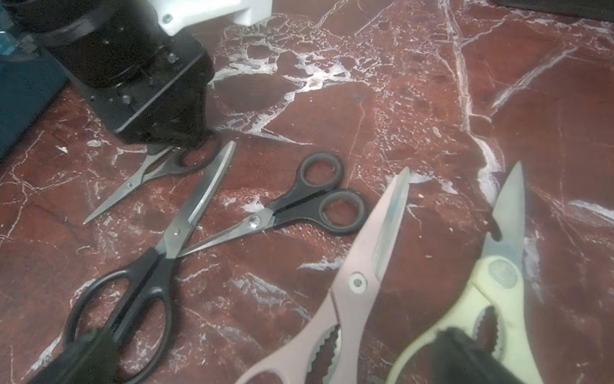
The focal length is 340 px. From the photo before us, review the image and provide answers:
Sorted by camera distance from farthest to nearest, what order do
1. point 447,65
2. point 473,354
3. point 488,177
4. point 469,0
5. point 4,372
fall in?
point 469,0
point 447,65
point 488,177
point 4,372
point 473,354

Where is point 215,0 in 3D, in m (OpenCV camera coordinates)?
(-0.059, -0.113, 0.197)

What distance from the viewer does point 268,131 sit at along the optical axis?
280mm

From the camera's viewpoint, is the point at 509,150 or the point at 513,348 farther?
the point at 509,150

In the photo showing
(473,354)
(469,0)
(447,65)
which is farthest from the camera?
(469,0)

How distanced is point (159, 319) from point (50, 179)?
14.8 centimetres

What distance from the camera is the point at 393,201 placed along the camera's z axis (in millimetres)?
245

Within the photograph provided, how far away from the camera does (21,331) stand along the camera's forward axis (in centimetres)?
20.9

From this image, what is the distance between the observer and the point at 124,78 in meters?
0.17

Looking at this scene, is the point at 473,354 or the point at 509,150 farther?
the point at 509,150

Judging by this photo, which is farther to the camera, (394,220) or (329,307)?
(394,220)

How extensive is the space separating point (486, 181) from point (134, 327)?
0.26 metres

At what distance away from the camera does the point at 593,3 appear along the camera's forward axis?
0.33m

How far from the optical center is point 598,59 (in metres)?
0.32

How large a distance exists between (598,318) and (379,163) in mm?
149

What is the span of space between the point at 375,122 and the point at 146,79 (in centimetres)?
18.4

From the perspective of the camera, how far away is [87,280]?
22.4 centimetres

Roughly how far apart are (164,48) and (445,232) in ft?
0.69

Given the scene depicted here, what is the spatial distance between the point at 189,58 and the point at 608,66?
0.36 metres

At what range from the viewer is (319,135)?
27.9 centimetres

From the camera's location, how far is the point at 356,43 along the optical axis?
0.33 m

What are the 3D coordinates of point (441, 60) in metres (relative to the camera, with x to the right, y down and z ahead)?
(0.123, -0.115, 0.317)

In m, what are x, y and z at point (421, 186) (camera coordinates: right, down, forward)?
(0.082, -0.005, 0.260)
